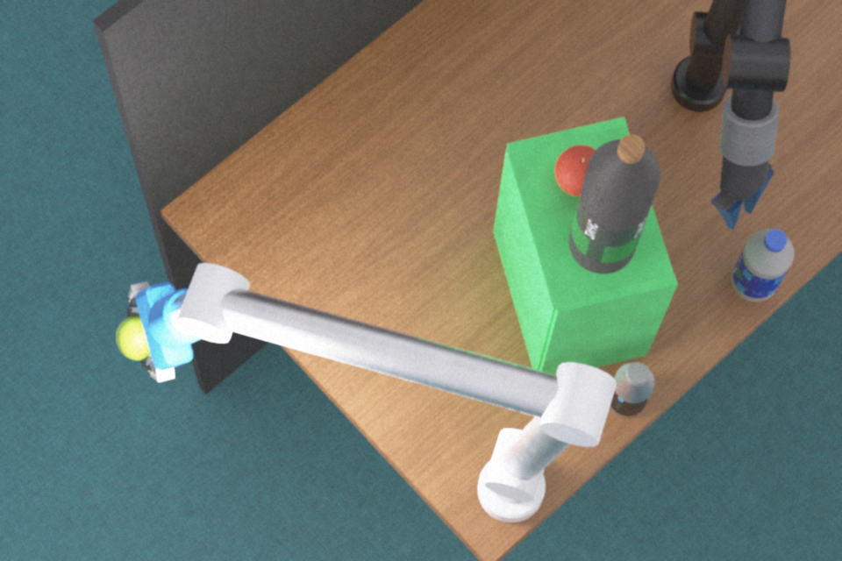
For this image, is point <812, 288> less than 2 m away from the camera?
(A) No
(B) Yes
(A)
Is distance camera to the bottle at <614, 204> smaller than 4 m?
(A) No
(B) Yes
(B)
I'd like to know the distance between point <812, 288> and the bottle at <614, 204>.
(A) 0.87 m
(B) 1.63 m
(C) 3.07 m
(B)
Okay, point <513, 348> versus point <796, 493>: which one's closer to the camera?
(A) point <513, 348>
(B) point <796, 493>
(A)
